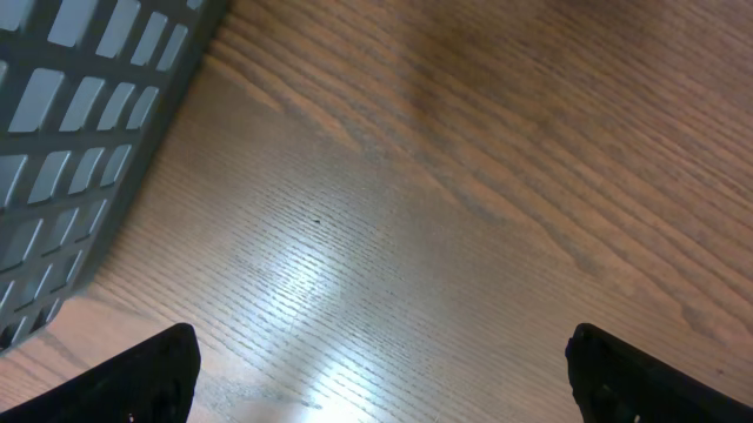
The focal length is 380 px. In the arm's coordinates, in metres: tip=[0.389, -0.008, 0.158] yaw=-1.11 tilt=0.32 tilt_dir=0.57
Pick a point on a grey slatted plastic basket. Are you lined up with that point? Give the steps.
Grey slatted plastic basket: at (100, 56)
Spot straight below the gripper: (386, 228)
Error right in the image ≈ -0.115 m
Error up in the image ≈ 0.087 m
Image right, in the arm's axes = (cos(yaw), sin(yaw)) = (cos(-1.11), sin(-1.11)) = (0.445, -0.896)
Image up, in the arm's axes = (-sin(yaw), cos(yaw)) = (0.896, 0.445)
Move = error right × image right + error up × image up = -0.115 × (0.445, -0.896) + 0.087 × (0.896, 0.445) = (0.027, 0.142) m
Target = tip + move = (0.389, -0.008) + (0.027, 0.142) = (0.416, 0.134) m
Distance to move = √(0.027² + 0.142²) = 0.145 m
Lined up (within 0.02 m)? 0.145 ≥ 0.02, so no
